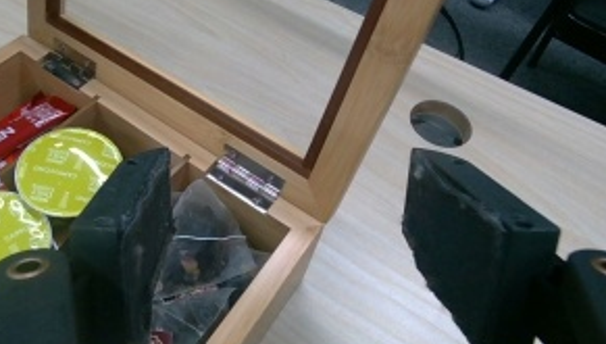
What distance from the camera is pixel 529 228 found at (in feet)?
0.24

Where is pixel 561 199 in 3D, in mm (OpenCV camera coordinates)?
(188, 19, 357)

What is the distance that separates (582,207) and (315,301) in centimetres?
21.4

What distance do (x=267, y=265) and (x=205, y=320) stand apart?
3.7cm

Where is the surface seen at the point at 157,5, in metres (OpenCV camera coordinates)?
(-0.085, -0.098, 0.253)

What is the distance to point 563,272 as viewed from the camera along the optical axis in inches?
2.86

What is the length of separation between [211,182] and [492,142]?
0.807 ft

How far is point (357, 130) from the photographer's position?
20.1cm

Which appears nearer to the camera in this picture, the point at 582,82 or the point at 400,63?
the point at 400,63

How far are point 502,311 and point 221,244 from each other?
16.2 centimetres

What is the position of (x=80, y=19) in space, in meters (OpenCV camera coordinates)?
(-0.136, -0.093, 0.259)

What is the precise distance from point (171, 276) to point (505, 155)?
0.913 ft

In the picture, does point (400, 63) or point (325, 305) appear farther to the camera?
point (325, 305)

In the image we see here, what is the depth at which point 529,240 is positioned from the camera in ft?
0.24

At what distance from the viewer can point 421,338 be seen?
0.921 ft

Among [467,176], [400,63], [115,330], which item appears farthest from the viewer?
[400,63]

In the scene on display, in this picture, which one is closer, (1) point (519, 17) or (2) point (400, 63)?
(2) point (400, 63)

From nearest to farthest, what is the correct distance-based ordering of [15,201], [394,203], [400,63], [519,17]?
[400,63], [15,201], [394,203], [519,17]

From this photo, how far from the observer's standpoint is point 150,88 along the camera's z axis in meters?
0.24

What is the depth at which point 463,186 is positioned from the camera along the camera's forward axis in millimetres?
86

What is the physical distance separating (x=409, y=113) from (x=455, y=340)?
0.587ft

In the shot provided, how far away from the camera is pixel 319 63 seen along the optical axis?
218 mm

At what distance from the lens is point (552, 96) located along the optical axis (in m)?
1.39
